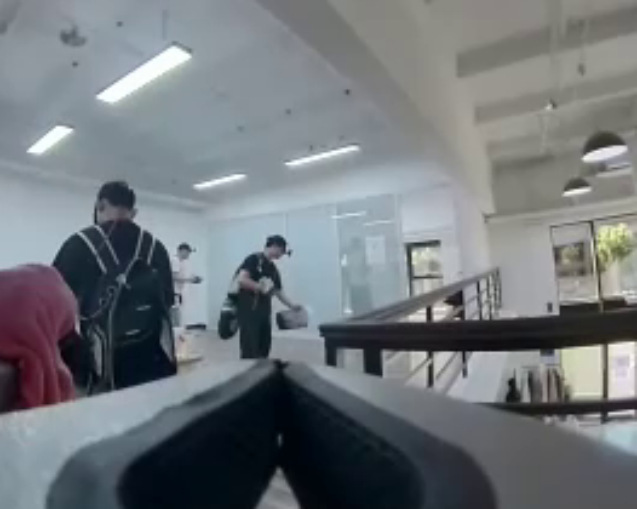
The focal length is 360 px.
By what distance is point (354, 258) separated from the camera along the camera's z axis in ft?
19.975

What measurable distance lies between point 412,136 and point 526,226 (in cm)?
592.7

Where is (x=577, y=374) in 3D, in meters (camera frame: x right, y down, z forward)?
(5.361, 2.670, 6.910)

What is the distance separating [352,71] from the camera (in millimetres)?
1613

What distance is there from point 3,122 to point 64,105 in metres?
1.194

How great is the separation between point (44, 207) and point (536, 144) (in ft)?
29.057

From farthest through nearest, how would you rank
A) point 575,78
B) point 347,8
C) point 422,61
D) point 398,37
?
point 575,78, point 422,61, point 398,37, point 347,8

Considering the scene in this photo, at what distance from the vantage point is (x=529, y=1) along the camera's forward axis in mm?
2988

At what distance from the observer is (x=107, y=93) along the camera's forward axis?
2.641 metres

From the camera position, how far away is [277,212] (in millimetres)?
6811

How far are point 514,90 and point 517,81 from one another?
0.314 metres

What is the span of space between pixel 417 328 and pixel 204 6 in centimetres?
331.1

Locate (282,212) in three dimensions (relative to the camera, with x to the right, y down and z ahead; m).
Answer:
(-0.675, -0.787, 6.766)

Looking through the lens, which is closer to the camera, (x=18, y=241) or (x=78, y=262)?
(x=78, y=262)

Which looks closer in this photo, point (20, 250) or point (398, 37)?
point (398, 37)

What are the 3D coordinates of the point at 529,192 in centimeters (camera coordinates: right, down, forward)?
(415.2, -107.0, 664.4)

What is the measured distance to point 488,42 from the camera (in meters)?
3.743

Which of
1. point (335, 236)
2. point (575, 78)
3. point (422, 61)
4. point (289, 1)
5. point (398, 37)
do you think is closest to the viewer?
point (289, 1)

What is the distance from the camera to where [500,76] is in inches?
172.39

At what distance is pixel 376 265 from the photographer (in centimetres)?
590.8

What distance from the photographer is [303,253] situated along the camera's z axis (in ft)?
21.386

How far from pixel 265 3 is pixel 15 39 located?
11.888 feet

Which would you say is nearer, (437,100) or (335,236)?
(437,100)
